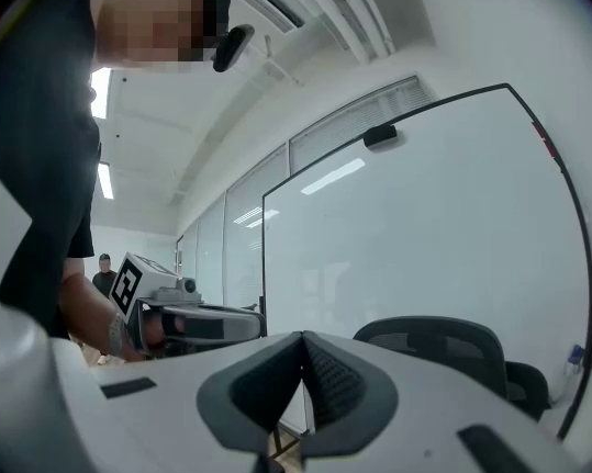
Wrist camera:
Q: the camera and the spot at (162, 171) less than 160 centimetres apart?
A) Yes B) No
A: B
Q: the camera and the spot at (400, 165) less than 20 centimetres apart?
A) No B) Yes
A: A
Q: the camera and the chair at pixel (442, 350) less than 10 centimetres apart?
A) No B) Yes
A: A
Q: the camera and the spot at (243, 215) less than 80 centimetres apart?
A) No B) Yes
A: A
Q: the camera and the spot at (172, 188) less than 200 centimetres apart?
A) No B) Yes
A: A
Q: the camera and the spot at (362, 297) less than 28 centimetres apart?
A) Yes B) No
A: B
